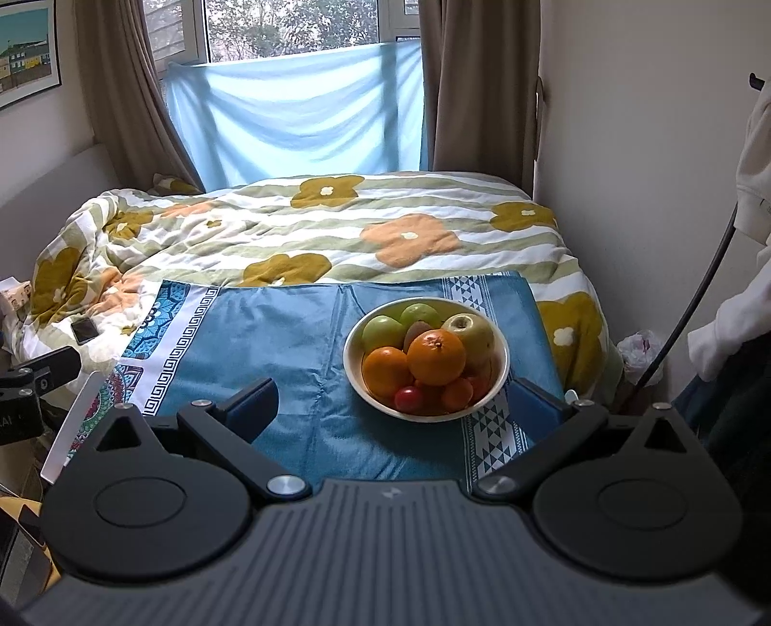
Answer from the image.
Switching sharp focus from the large orange at <437, 353> to the dark phone at <84, 329>, should the focus distance move nearer or farther?
Farther

Horizontally speaking, is the large orange at <437, 353> between the dark phone at <84, 329> and the left edge of the image?
No

Taking horizontal pixel position as a number rising toward the right, does the large orange at <437, 353> score higher than the dark phone at <84, 329>?
Yes

